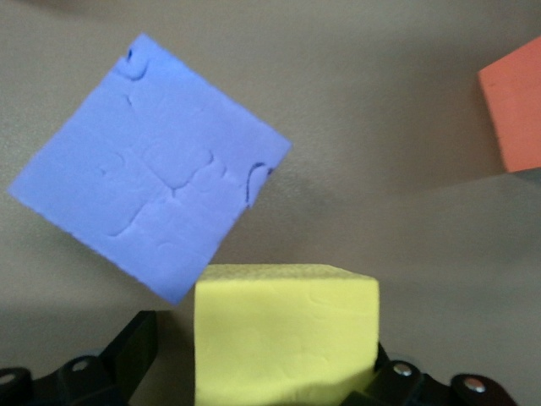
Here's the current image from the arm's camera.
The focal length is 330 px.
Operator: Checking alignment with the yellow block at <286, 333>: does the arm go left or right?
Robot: right
